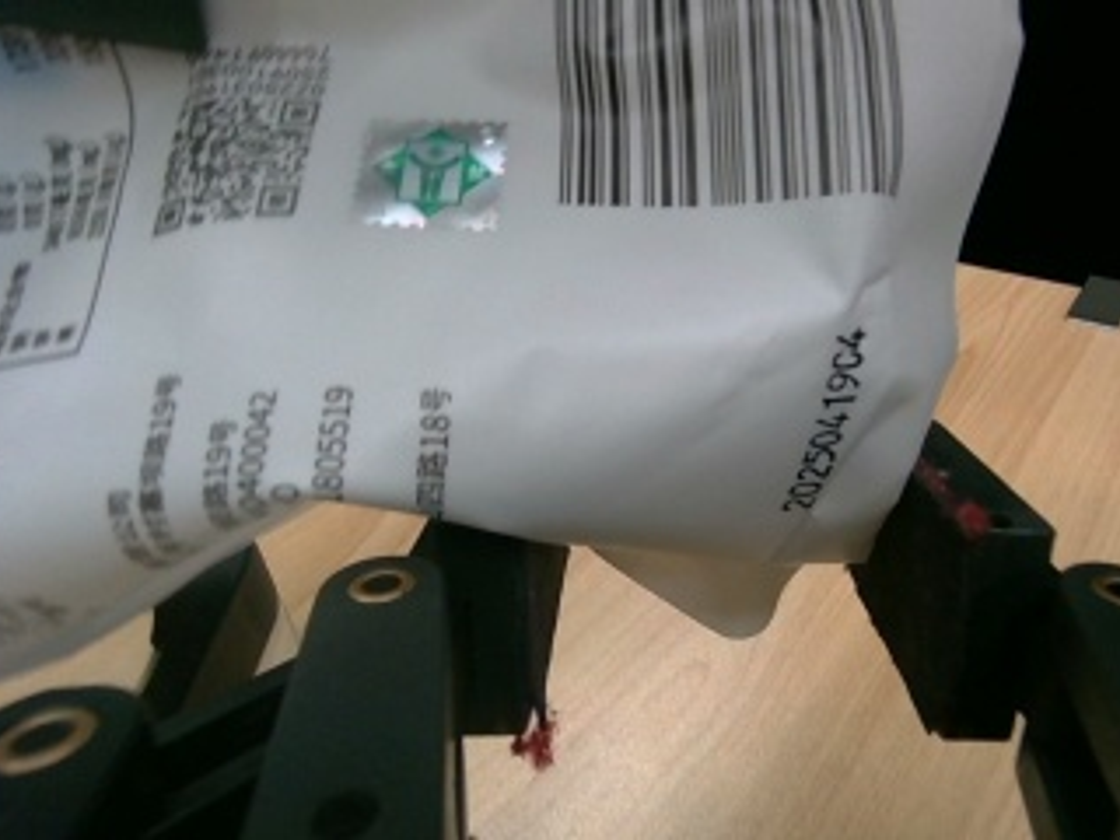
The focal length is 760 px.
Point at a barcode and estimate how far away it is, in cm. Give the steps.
Position in the image: (729, 96)
Opposite edges: (561, 103), (897, 103)
Size in the image = 897 - 561 = 336 px
Real size ≈ 2.6 cm
Distance = focal length × real size / size in the image = 760 × 2.6 / 336 = 5.9 cm
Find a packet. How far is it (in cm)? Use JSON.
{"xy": [481, 264], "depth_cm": 6.0}
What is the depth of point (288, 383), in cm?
5.8
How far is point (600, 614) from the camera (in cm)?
21.1
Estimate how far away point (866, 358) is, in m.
0.060
